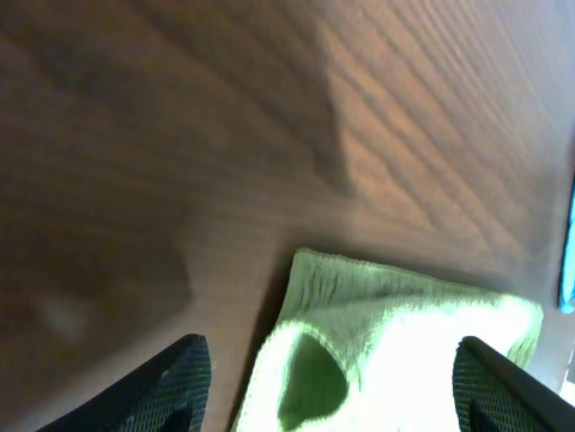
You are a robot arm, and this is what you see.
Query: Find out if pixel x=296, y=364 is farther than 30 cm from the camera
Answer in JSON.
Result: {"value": false}
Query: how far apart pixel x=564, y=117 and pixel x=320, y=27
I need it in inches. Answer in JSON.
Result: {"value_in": 13.9}
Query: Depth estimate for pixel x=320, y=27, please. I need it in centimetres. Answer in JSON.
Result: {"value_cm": 12.5}
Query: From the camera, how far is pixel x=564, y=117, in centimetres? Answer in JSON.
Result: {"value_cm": 35.7}
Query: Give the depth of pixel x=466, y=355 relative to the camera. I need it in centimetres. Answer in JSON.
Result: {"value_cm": 8.3}
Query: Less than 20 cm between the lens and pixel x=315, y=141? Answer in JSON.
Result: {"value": true}
